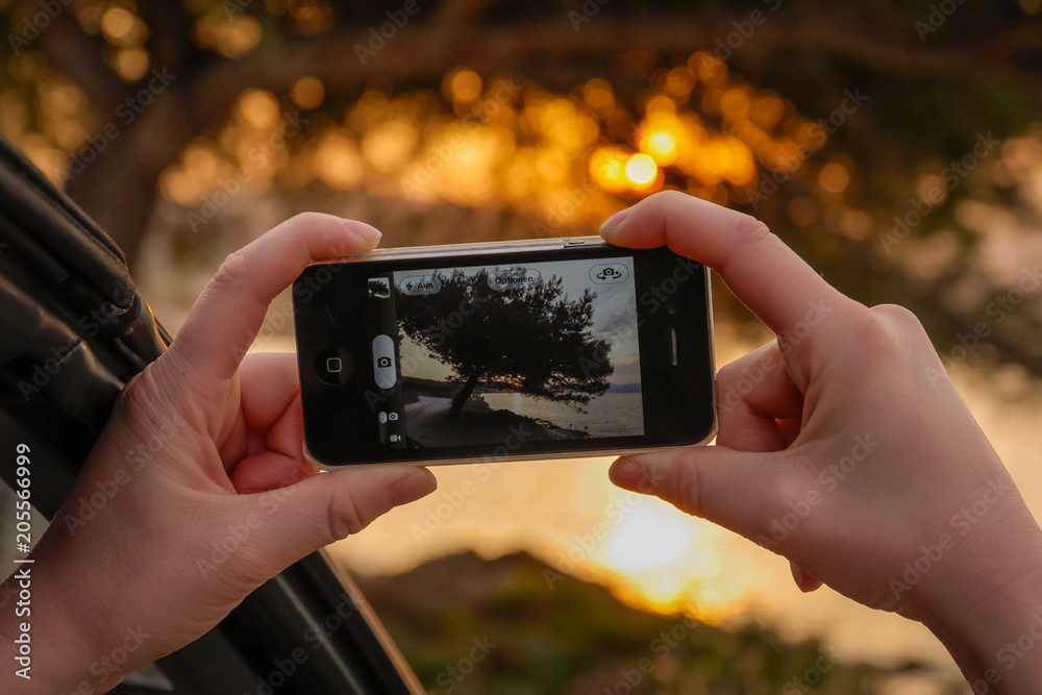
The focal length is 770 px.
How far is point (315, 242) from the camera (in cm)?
20.1
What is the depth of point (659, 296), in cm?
21.1
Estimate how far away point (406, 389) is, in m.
0.215
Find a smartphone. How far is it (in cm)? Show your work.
Location: (502, 352)
Edge pixels: (299, 362), (712, 346)
Size in pixels = √((712 - 299)² + (362 - 346)²) = 413 px
Physical size ≈ 11.5 cm
Depth = focal length × physical size / size in pixels = 770 × 11.5 / 413 = 21.4 cm
